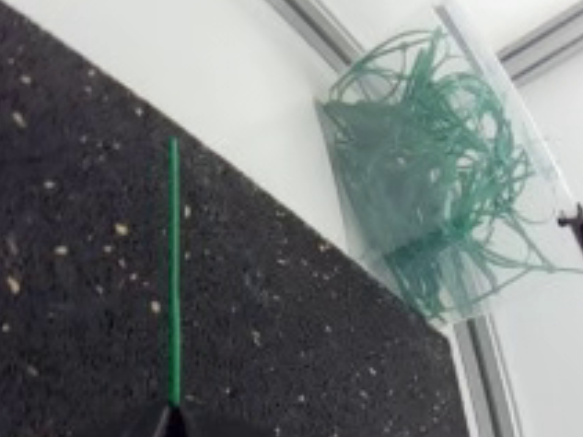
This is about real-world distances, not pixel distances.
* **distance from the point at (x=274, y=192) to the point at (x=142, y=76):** 5 inches
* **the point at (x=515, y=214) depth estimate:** 17 inches
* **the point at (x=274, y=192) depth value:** 17 inches
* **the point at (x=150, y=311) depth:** 10 inches
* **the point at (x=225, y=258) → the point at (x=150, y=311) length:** 3 inches
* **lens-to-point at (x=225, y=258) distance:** 13 inches
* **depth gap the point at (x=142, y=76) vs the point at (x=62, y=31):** 2 inches
